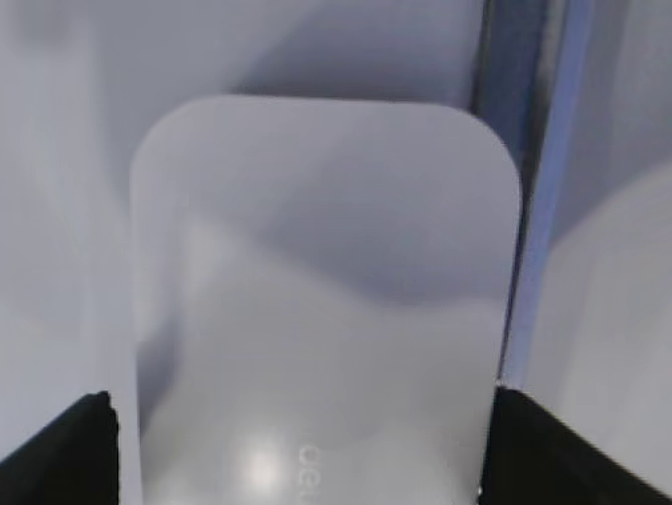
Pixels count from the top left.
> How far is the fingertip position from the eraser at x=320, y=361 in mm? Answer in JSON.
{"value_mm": 18}
